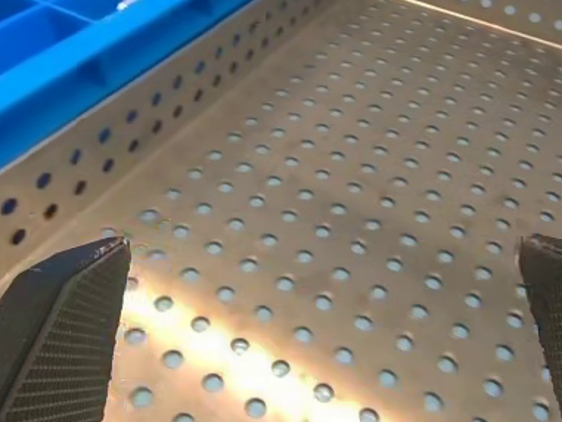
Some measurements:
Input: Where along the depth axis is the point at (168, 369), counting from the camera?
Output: 192 millimetres
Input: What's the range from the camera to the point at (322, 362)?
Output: 199 millimetres
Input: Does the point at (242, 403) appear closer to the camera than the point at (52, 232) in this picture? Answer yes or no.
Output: Yes
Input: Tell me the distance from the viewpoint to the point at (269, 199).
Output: 251 millimetres
